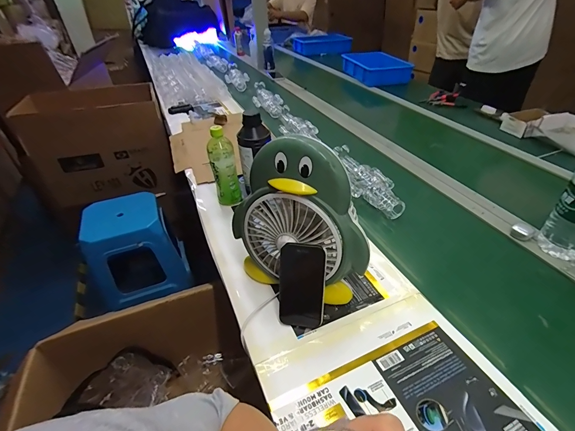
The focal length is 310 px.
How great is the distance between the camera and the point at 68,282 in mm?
1692

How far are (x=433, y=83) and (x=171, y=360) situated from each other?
2270 mm

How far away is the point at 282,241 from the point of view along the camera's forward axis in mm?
519

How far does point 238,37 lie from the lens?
2.327 metres

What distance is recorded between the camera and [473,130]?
1429mm

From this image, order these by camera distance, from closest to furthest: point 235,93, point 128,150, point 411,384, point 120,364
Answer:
point 411,384, point 120,364, point 128,150, point 235,93

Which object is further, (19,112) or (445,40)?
(445,40)

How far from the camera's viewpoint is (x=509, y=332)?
2.578ft

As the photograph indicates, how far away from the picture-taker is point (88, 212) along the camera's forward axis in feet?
4.455

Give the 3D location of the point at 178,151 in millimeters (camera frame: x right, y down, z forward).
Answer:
(-380, -221, 1122)

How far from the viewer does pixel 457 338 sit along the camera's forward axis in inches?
19.82

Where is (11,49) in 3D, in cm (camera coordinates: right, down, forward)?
(-122.9, -73.9, 148.4)

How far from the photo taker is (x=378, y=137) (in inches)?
45.41

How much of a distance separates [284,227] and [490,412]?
0.400 m

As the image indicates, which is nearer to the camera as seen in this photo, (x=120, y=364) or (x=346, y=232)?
(x=346, y=232)

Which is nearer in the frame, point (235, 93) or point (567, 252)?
point (567, 252)

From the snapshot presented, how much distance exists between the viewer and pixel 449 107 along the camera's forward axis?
4.763 ft

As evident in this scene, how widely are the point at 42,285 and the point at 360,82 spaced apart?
197.1 centimetres

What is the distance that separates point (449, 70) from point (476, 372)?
207.9cm

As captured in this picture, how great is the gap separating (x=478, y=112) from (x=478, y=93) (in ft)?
1.824

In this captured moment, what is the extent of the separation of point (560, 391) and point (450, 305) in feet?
1.008

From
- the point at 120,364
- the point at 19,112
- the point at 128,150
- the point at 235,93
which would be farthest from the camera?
the point at 235,93

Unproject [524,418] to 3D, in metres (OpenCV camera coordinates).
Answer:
(0.322, 0.276, 0.399)
